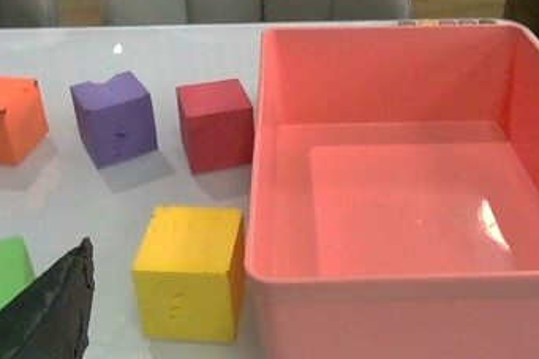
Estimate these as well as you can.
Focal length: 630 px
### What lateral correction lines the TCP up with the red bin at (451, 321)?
Right: 8.4cm.

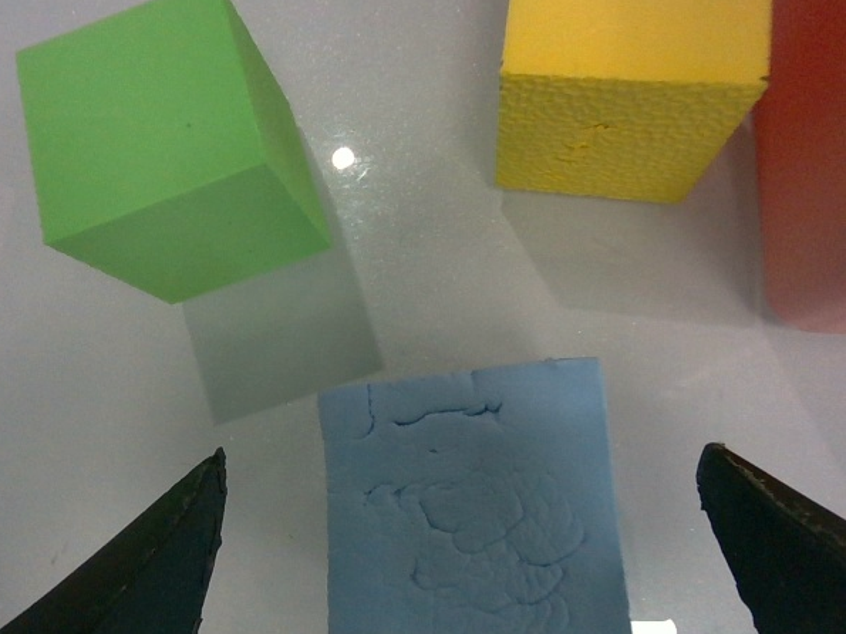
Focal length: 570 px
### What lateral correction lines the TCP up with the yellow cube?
Right: 5.0cm.

